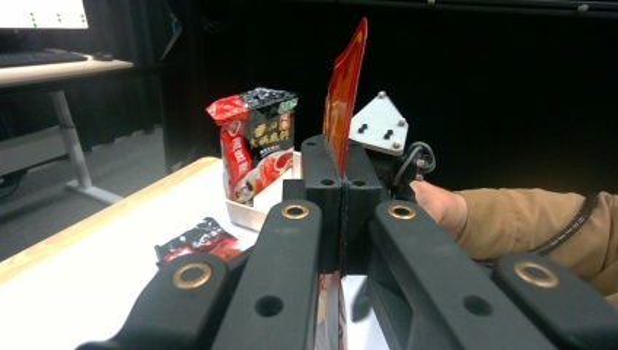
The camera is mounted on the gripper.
Looking at pixel [303, 25] and pixel [231, 140], the camera sits closer to pixel [231, 140].
Looking at pixel [338, 241] and pixel [516, 72], the camera sits closer to pixel [338, 241].
Looking at pixel [143, 123] and pixel [270, 235], the camera sits closer to pixel [270, 235].
Pixel [284, 238] appears at a camera distance of 7cm.
The direct distance between pixel [284, 238] and pixel [231, 140] works out to 41cm.
